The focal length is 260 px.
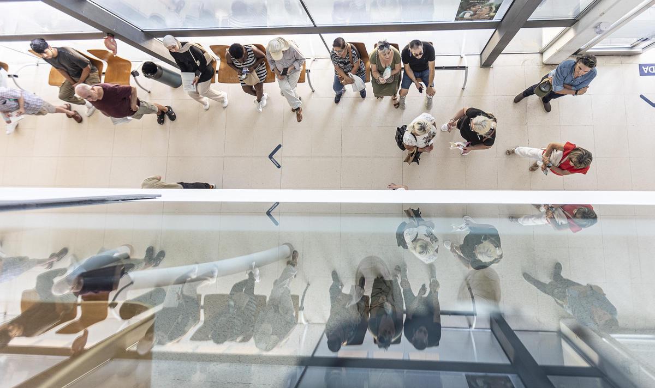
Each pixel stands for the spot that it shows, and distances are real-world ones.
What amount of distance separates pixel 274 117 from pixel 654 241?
4468mm

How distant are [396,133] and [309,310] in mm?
2943

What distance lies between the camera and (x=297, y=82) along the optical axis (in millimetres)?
3578

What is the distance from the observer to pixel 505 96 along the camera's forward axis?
4.11 metres

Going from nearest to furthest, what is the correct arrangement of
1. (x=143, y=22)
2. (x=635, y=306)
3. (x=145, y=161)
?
(x=635, y=306), (x=143, y=22), (x=145, y=161)

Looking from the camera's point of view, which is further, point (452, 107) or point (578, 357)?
point (452, 107)

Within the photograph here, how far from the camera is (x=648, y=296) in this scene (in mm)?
1580

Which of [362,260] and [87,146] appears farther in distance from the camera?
[87,146]

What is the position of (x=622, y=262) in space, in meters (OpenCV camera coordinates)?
(2.03, 0.47, 1.79)

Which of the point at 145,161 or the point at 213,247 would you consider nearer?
the point at 213,247

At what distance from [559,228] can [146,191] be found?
4298mm

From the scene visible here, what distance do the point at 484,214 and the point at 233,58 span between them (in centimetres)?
318

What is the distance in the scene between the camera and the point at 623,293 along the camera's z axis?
1.58 meters

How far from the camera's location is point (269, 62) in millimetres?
3215

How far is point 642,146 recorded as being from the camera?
12.6 feet

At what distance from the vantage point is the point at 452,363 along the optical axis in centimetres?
126

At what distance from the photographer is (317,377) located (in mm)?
1227

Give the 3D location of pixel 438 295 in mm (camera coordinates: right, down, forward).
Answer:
(682, 625, 1609)

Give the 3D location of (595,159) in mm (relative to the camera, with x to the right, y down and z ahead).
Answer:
(3995, -516, 3885)

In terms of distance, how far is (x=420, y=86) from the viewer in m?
3.68

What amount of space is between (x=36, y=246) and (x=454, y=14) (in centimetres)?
494

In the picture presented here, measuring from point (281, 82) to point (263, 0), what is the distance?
102cm

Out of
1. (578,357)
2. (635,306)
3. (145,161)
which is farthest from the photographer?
(145,161)
